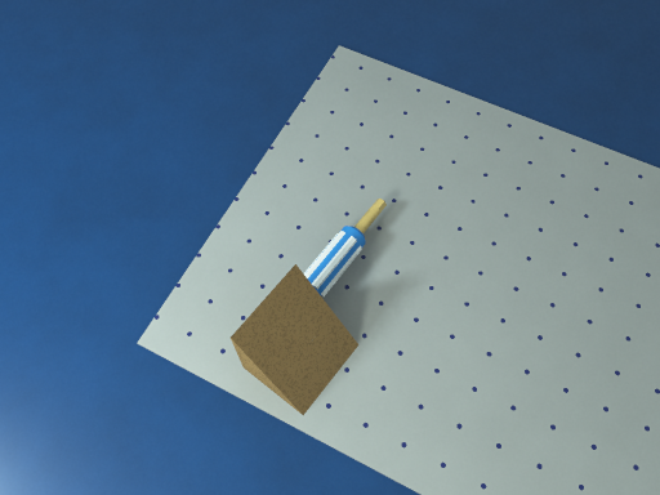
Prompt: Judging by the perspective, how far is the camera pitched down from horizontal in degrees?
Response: 63°

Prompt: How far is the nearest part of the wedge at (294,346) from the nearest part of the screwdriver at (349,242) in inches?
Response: 0.2 inches

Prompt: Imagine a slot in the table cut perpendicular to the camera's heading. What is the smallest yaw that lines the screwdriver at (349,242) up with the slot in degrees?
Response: 53°

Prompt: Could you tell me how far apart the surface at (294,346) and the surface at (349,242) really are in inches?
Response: 4.0 inches

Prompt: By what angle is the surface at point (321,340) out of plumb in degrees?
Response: 40°

